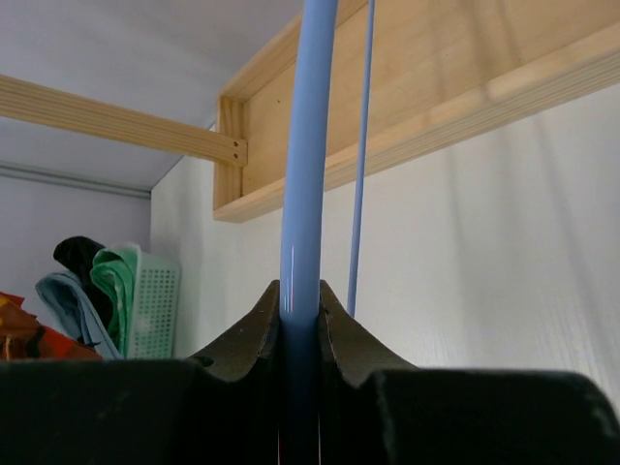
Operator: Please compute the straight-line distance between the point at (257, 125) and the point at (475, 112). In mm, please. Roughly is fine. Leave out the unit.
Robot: 415
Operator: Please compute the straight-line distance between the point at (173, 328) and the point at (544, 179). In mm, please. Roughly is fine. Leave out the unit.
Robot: 761
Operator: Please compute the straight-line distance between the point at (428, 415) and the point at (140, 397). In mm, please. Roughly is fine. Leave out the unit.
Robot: 24
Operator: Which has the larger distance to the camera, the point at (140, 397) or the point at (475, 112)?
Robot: point at (475, 112)
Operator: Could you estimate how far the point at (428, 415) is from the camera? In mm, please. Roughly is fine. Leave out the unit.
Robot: 31
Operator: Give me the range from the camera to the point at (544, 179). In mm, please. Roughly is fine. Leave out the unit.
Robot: 299
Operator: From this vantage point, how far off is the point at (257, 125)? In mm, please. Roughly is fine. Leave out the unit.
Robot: 648
